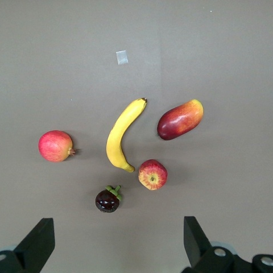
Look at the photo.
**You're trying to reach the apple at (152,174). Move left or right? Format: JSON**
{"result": "right"}

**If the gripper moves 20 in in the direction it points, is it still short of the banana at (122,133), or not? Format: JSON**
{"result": false}

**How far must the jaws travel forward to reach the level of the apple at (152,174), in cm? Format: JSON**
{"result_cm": 35.2}

